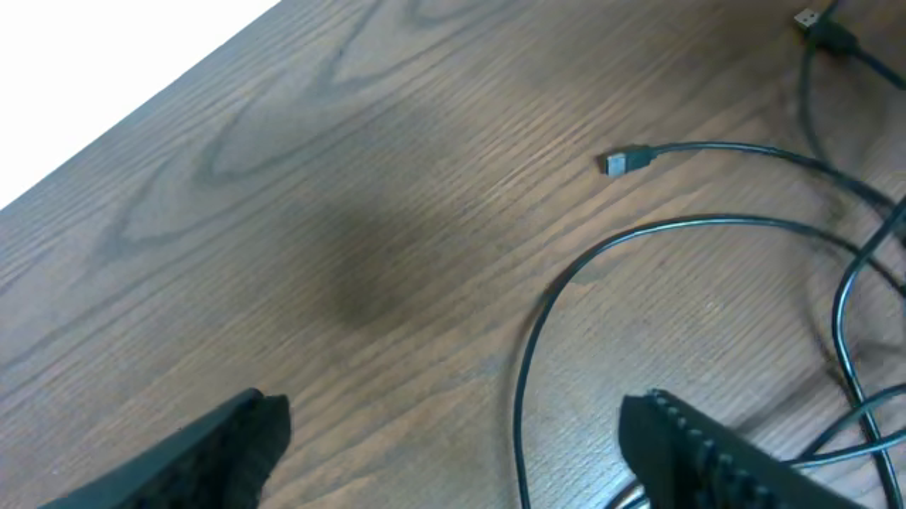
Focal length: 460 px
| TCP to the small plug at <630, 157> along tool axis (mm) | 227 |
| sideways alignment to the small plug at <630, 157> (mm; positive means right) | +114 |
